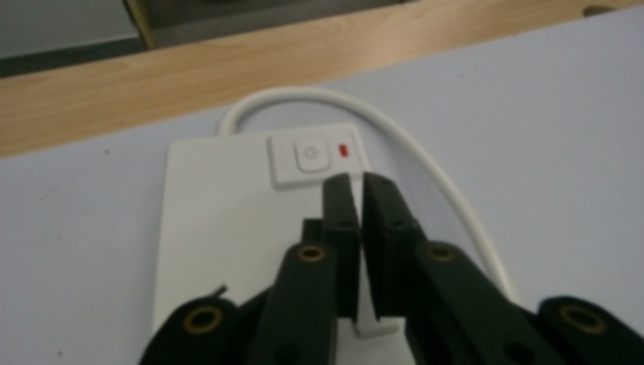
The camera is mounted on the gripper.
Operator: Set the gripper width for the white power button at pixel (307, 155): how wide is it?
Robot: The real-world width of the white power button at pixel (307, 155) is close to 13 millimeters.
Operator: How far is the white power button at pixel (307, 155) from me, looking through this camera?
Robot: From the viewpoint of this photo, the white power button at pixel (307, 155) is 140 millimeters away.
